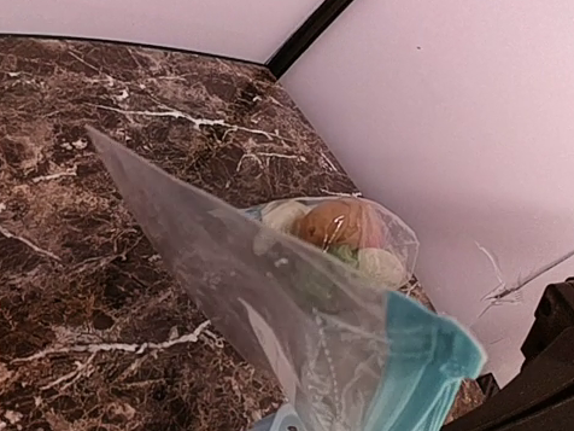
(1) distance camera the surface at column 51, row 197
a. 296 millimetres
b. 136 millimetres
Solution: a
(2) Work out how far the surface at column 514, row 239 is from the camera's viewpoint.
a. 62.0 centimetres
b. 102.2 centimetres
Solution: a
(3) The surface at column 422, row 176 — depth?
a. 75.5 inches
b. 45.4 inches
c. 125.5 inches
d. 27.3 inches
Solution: d
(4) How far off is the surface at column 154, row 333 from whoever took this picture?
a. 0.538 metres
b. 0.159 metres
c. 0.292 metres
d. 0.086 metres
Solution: c
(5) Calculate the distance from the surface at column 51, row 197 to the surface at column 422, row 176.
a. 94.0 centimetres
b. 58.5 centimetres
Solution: b
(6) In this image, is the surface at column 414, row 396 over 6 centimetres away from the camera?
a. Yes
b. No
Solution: a
